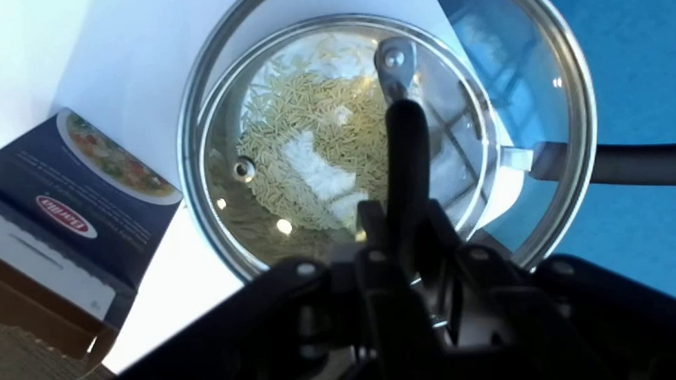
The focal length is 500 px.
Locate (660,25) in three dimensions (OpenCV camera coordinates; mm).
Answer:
(336, -172, 549)

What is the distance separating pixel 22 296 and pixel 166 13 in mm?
211

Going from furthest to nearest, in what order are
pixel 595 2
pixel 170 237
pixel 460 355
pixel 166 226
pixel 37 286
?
pixel 595 2, pixel 170 237, pixel 166 226, pixel 37 286, pixel 460 355

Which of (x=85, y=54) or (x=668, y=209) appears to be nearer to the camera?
(x=85, y=54)

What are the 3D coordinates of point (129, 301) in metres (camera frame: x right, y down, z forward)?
(-0.112, 0.060, 0.266)

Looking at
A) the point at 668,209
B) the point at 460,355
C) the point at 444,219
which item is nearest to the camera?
the point at 460,355

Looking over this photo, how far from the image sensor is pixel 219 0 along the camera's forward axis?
1.151 feet

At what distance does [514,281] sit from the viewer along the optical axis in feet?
0.387

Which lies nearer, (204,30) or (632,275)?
(204,30)

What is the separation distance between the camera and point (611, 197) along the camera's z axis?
2.049ft

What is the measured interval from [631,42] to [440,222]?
0.521m

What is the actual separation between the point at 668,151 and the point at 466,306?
20.4 cm

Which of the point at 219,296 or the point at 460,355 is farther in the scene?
the point at 219,296

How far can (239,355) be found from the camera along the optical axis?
9.4 centimetres

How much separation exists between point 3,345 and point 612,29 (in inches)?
55.17

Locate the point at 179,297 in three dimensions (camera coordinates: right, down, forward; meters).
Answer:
(-0.142, 0.096, 0.445)

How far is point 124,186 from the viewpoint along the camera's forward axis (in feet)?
1.120

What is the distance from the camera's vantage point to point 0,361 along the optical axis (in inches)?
48.00

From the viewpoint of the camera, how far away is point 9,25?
33.9cm

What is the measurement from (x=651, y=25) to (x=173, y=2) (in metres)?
0.489

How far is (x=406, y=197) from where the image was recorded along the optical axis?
0.522 ft

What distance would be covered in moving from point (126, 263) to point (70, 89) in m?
0.161

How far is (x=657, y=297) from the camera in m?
0.114
